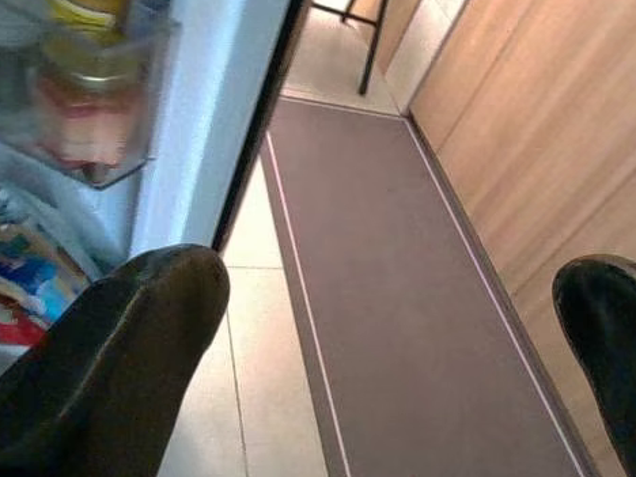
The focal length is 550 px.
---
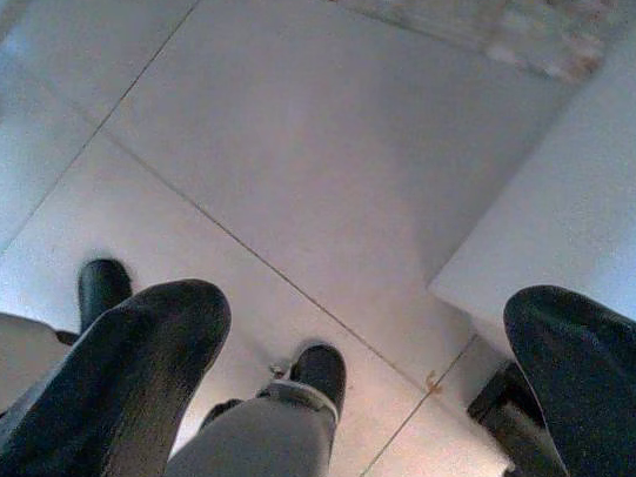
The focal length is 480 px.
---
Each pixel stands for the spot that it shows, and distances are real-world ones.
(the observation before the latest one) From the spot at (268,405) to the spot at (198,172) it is 0.696 m.
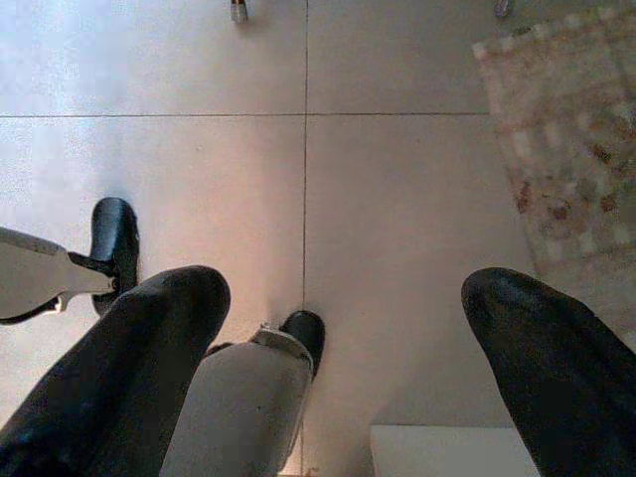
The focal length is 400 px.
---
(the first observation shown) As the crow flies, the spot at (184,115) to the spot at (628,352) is 0.357 m.
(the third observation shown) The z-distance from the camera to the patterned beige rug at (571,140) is 0.607 m.
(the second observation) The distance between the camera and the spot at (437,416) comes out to 0.609 m.
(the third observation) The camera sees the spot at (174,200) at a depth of 0.622 m.
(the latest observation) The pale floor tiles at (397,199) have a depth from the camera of 0.609 m.
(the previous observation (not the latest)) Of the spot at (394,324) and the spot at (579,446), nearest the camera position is the spot at (579,446).
